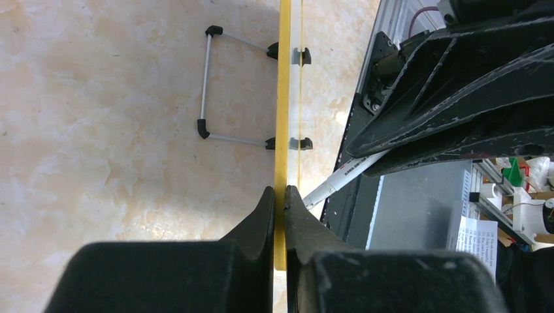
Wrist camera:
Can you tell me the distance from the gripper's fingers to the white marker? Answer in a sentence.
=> The white marker sits 47 millimetres from the gripper's fingertips.
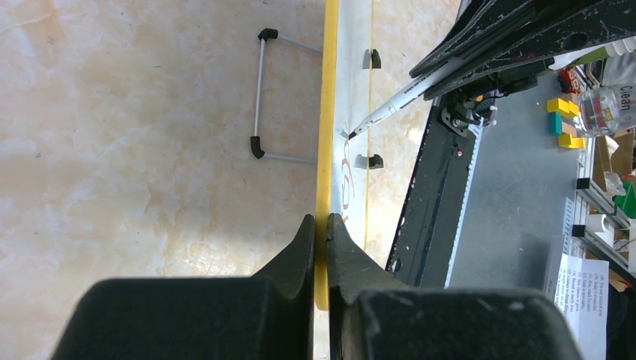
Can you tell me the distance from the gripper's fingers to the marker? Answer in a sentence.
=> The marker sits 105 millimetres from the gripper's fingertips.
